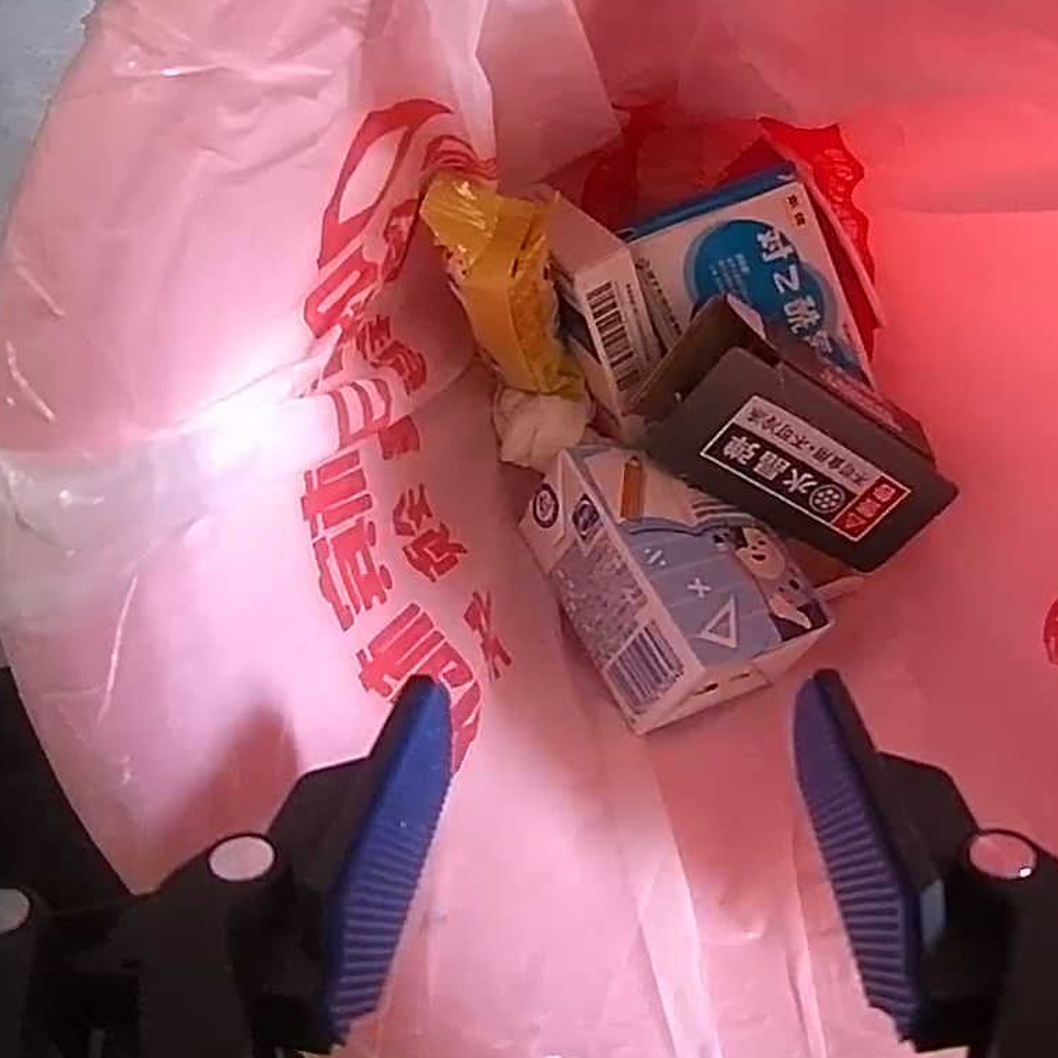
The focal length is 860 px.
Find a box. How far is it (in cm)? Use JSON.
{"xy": [687, 605], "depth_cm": 24.2}
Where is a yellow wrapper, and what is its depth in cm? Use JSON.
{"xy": [486, 233], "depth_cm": 20.6}
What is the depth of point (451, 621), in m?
0.213
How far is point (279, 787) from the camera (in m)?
0.132
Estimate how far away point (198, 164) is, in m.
0.090
